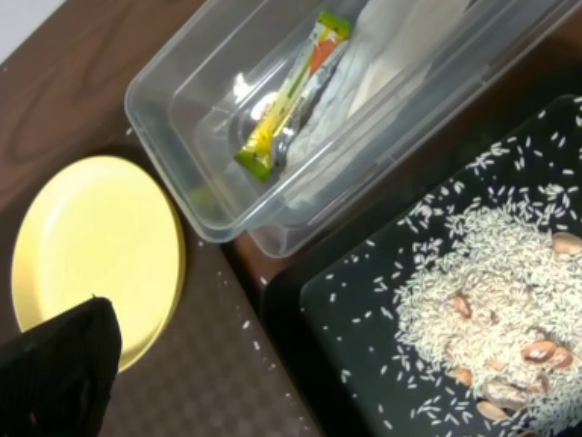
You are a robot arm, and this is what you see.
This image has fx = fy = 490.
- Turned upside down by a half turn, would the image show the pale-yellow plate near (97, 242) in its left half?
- no
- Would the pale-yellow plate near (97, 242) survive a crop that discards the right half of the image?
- yes
